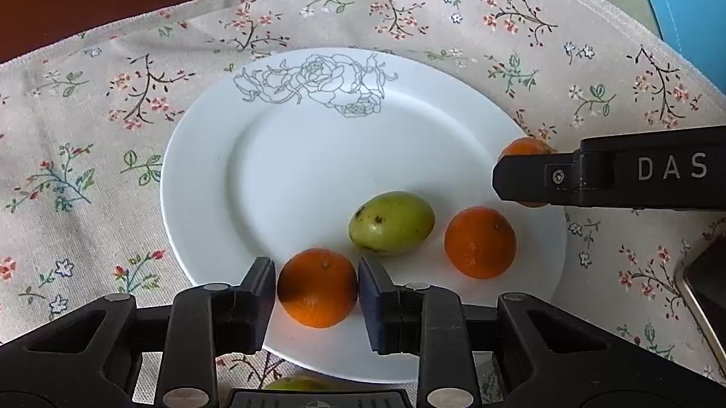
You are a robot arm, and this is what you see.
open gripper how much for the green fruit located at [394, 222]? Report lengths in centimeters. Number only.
3.6
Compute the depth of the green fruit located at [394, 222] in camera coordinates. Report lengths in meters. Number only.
0.184
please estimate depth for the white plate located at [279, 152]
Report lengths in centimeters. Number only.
23.1
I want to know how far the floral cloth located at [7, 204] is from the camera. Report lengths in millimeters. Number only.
189
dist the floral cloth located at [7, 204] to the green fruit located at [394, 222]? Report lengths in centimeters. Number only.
18.9
